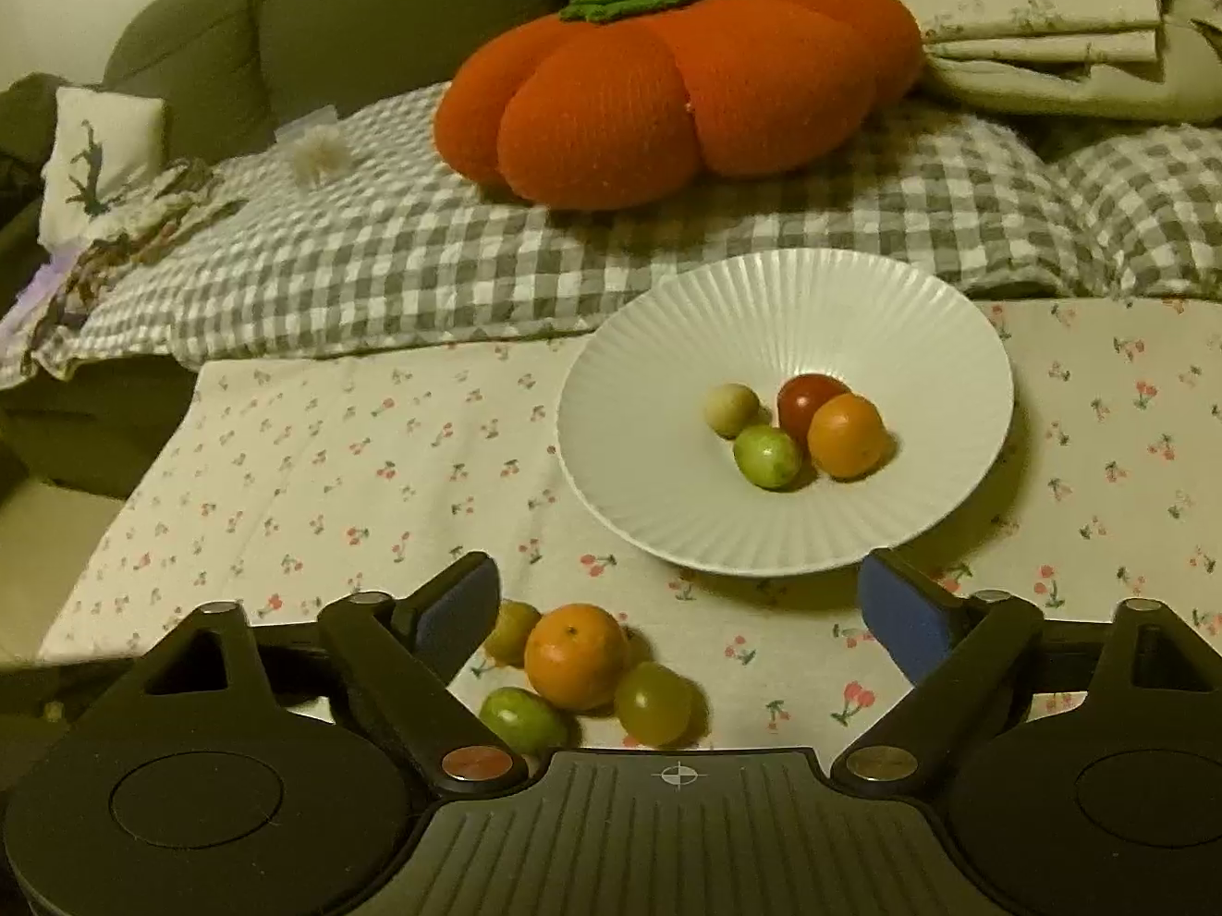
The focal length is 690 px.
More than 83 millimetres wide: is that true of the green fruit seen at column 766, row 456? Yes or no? no
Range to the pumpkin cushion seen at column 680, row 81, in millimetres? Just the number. 381
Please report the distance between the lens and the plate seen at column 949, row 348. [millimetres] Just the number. 324
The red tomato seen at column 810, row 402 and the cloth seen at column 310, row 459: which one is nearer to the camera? red tomato
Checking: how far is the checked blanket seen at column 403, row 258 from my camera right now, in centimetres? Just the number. 47.8
